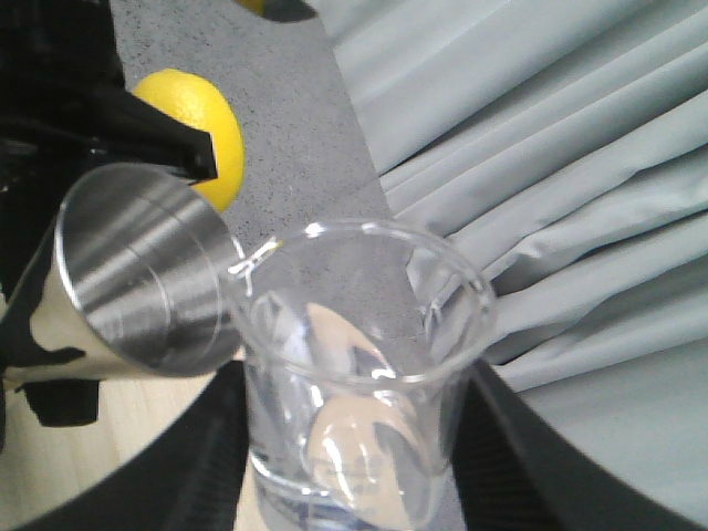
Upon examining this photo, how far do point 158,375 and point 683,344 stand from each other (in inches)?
21.01

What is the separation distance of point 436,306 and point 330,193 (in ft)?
1.428

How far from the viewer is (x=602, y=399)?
0.546 m

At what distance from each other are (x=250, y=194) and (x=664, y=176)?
373 mm

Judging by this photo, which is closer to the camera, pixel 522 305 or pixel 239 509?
pixel 239 509

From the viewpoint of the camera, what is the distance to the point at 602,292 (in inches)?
19.99

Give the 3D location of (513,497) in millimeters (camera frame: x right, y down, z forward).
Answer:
(24, 37, 83)

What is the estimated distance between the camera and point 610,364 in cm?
51.6

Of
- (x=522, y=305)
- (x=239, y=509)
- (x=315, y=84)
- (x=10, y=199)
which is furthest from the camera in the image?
(x=315, y=84)

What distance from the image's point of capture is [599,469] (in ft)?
0.251

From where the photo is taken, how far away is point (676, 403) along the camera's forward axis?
51.1cm

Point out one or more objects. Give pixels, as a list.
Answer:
- beaker (360, 377)

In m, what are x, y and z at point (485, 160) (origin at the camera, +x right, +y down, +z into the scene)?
(0.138, -0.101, 0.590)

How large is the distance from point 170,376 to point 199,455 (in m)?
0.026

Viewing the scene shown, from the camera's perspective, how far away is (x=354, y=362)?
0.121 meters

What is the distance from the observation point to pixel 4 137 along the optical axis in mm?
123

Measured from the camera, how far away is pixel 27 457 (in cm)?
21.0

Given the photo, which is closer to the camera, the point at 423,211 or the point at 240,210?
the point at 240,210
